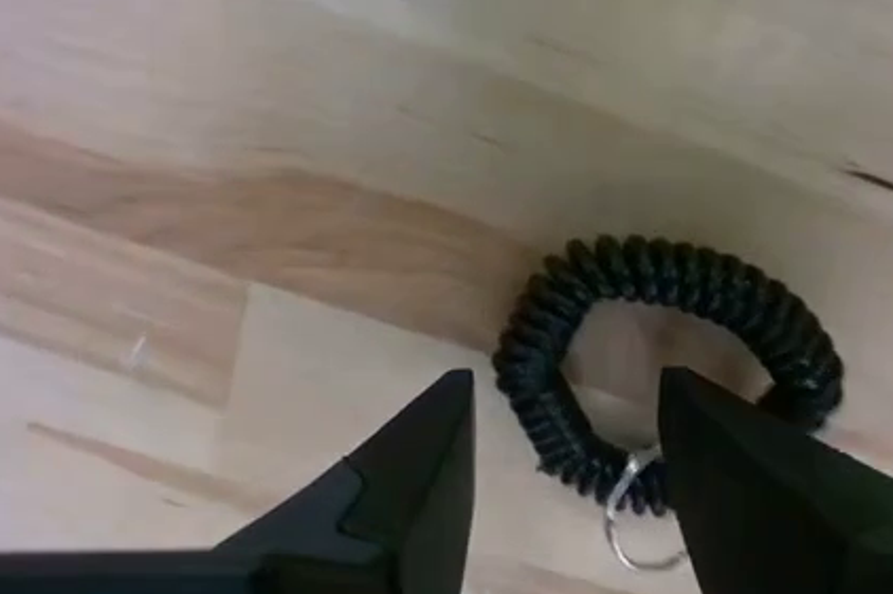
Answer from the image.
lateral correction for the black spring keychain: right
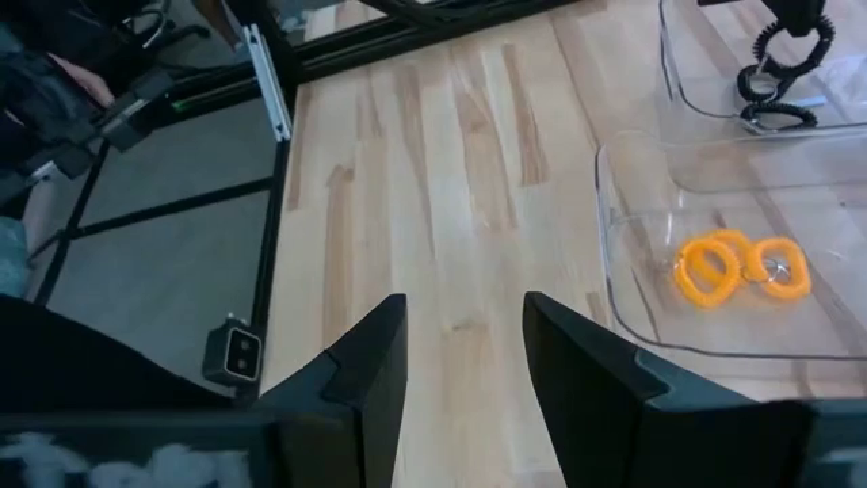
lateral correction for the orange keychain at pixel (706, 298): right
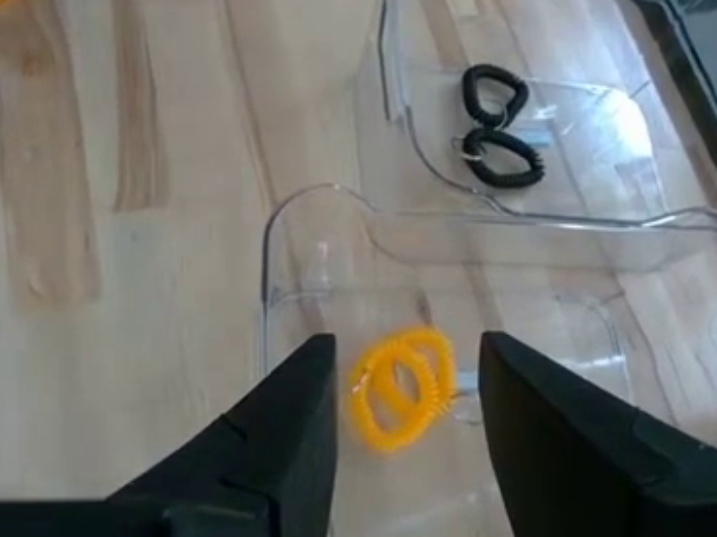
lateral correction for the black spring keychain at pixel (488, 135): right
